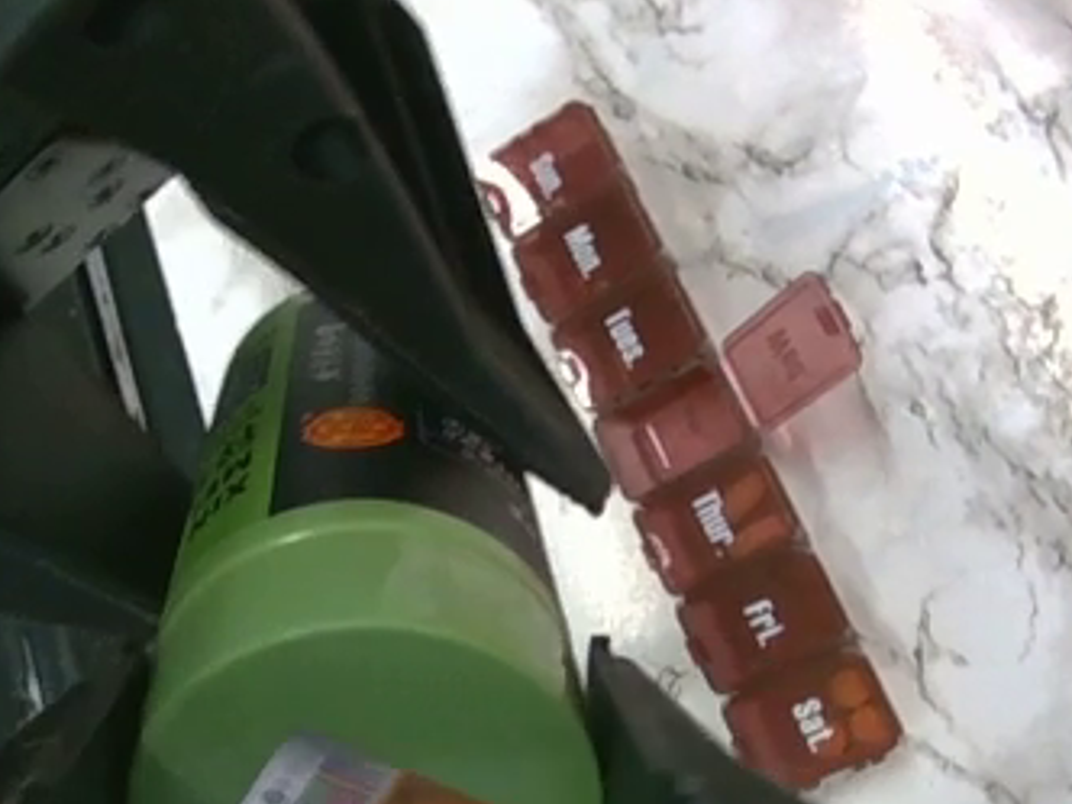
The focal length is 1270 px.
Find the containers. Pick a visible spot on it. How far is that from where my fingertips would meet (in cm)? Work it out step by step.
Where the fingertips would meet: pixel (373, 685), depth ≈ 14.9 cm
Containers: pixel (692, 463), depth ≈ 34.2 cm
Forward = object depth - fingertip depth = 34.2 - 14.9 = 19.3 cm
Right of the fingertips ≈ 7.8 cm
Down from the fingertips ≈ -3.4 cm
Total distance = sqrt(forward^2 + right^2 + down^2) = sqrt(19.3^2 + 7.8^2 + (-3.4)^2) = 21.1 cm
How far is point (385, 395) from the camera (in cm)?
16.9
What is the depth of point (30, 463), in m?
0.18
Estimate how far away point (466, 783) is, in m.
0.13
